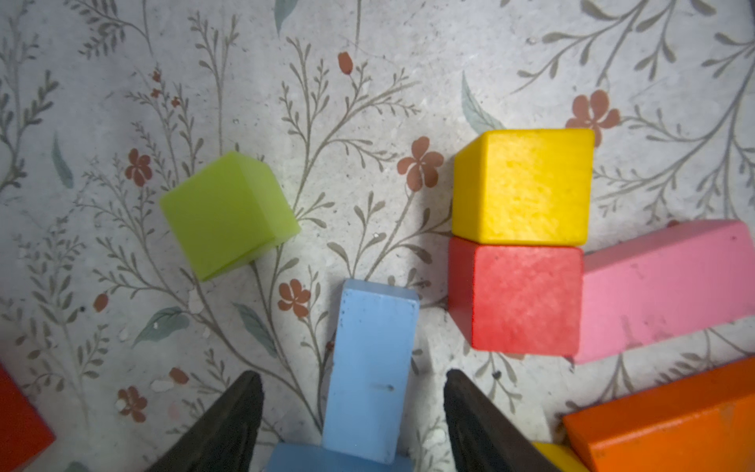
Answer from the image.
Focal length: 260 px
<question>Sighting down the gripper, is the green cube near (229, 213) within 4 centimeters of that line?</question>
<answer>no</answer>
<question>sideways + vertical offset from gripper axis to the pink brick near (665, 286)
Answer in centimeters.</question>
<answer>10.3 centimeters right, 3.3 centimeters up</answer>
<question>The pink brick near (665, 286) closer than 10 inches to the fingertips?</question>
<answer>yes</answer>
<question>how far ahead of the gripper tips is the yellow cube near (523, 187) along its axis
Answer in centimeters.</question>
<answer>1.3 centimeters</answer>
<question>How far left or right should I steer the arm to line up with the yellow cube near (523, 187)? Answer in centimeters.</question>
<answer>4.9 centimeters right</answer>
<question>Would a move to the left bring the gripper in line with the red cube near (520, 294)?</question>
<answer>no</answer>
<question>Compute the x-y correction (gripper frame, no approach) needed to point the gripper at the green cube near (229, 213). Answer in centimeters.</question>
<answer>4.2 centimeters left, 5.5 centimeters up</answer>
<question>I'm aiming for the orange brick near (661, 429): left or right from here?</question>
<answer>right</answer>
